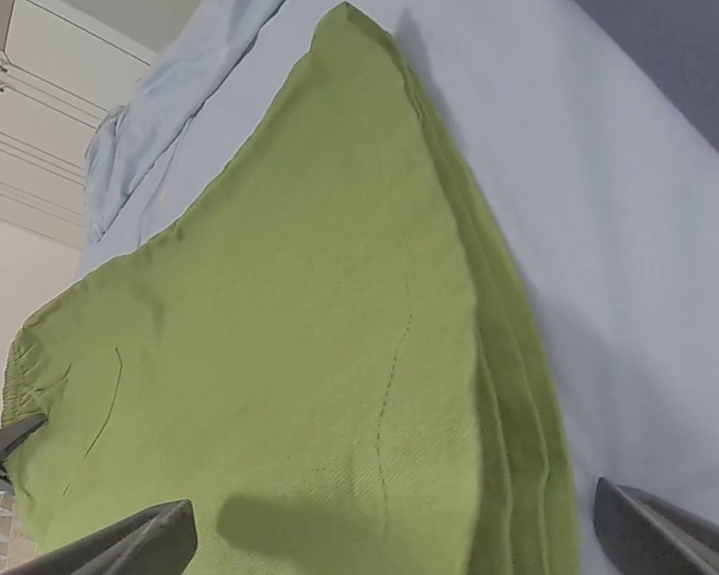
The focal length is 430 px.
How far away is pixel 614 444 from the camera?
0.245 ft

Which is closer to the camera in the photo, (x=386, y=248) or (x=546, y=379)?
(x=546, y=379)

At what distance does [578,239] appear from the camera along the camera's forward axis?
3.76 inches

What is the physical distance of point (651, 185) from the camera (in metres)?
0.085

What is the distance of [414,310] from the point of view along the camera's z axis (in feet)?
0.384

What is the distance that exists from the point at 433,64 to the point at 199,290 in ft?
0.563

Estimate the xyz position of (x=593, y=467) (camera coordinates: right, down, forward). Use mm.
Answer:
(47, 37, 76)

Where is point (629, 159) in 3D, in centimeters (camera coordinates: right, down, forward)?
(6.5, -3.1, 9.1)

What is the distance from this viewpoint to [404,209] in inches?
5.33

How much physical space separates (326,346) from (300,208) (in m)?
0.068

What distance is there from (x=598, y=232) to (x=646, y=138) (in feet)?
0.090

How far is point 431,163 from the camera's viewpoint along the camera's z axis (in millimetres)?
133

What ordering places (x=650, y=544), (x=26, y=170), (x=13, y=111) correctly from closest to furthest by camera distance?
1. (x=650, y=544)
2. (x=13, y=111)
3. (x=26, y=170)

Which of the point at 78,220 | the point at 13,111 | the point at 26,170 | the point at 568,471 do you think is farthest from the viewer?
the point at 78,220

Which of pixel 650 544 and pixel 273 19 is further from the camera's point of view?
pixel 273 19

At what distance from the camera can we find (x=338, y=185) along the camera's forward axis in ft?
0.550

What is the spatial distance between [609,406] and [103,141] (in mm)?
1213

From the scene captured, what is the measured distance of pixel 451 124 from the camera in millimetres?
143

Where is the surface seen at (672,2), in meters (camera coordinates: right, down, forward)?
(0.082, -0.077, 0.085)

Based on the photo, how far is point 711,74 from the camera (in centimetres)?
7.6

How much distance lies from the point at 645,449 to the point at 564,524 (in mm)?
22

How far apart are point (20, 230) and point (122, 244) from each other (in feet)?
6.748
